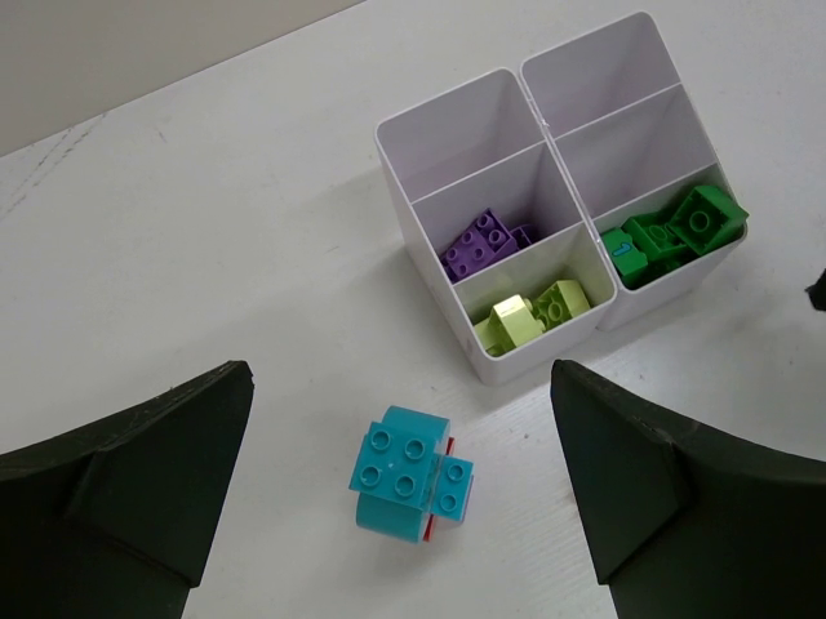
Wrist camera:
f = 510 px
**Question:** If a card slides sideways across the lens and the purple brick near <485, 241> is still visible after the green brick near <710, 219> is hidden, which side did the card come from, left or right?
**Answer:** right

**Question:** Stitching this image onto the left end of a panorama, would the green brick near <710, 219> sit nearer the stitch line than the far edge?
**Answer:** yes

